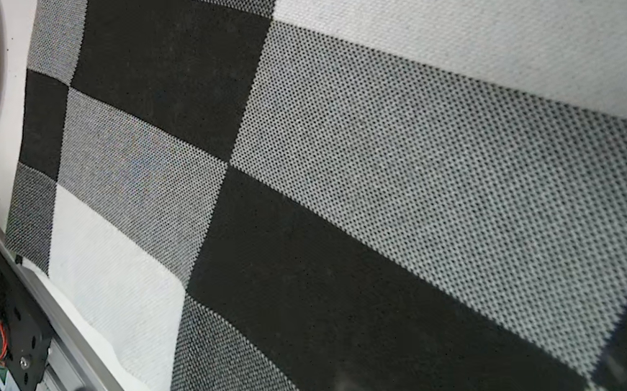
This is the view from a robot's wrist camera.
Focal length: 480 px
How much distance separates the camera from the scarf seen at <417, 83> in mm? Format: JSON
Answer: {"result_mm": 203}
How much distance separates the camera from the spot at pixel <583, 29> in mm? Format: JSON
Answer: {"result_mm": 176}
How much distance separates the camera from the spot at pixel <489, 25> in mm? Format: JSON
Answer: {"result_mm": 189}
